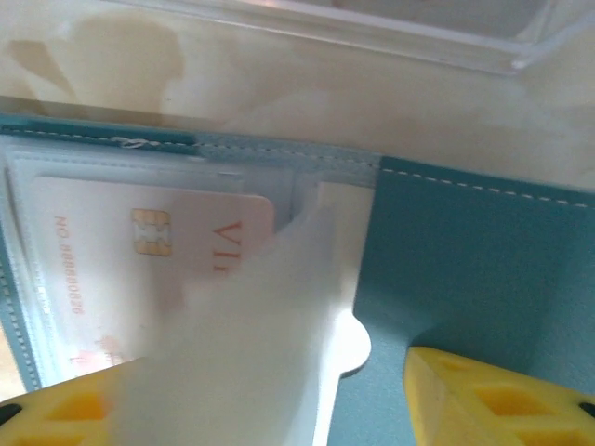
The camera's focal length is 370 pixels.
Input: In photo terms, if a rope tied to the teal wallet is pulled rightwards, does the teal wallet move toward the centre or away from the centre?
A: toward the centre
B: away from the centre
Output: B
Input: On a round trip from its current spot to the teal wallet and back, does the gripper's outbound leg head left in the camera view?
A: no
B: yes
Output: A
